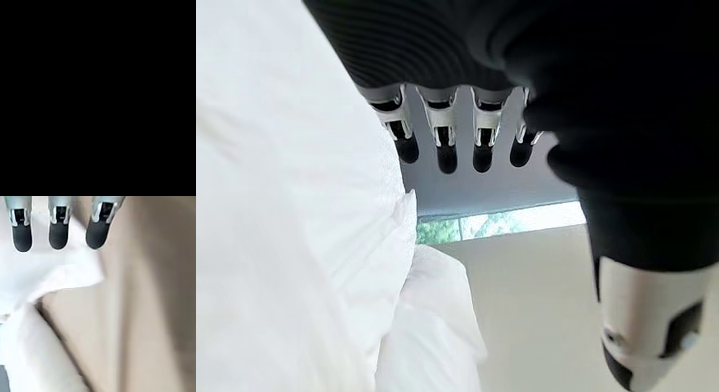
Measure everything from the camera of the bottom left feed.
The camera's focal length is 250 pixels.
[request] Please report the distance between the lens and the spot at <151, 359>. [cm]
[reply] About 32.3 cm from the camera.
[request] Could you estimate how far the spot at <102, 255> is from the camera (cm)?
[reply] Its depth is about 36.2 cm.
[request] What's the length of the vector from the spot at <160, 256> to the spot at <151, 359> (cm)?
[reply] Looks like 12.0 cm.
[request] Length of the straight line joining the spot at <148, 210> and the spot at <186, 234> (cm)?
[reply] I'd say 5.2 cm.
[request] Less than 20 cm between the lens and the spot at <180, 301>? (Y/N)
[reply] N
